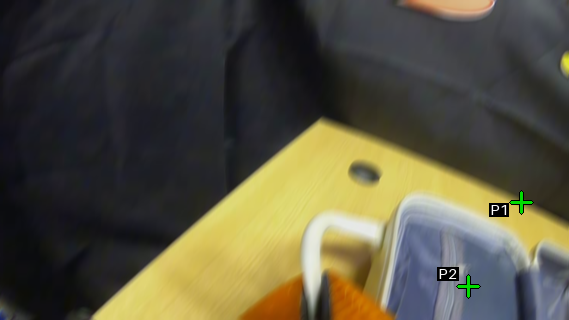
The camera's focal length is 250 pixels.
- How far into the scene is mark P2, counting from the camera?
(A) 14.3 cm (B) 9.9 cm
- (A)
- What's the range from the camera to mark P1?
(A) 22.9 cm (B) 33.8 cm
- (B)
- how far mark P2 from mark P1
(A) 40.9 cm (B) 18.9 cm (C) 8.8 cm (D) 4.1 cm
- (A)
